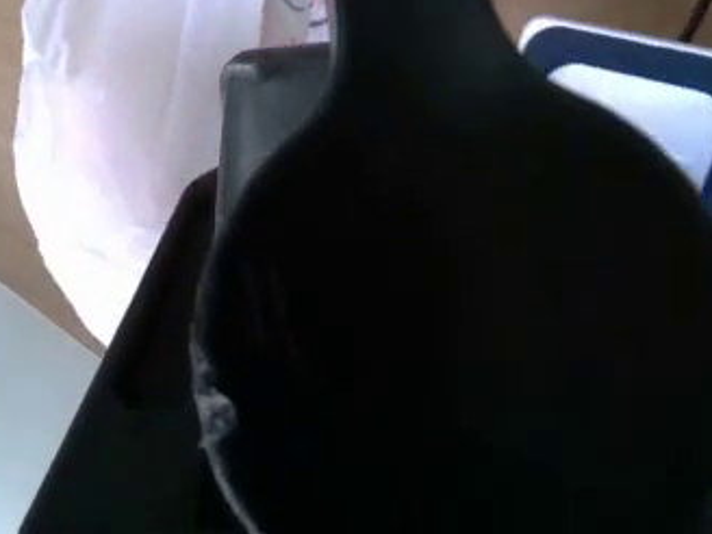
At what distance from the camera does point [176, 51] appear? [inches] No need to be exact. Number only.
16
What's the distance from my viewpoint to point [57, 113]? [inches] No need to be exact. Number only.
14
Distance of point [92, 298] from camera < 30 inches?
yes
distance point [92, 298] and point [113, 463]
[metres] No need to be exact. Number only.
0.27
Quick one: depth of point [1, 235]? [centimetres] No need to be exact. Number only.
45
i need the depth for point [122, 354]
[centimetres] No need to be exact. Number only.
9
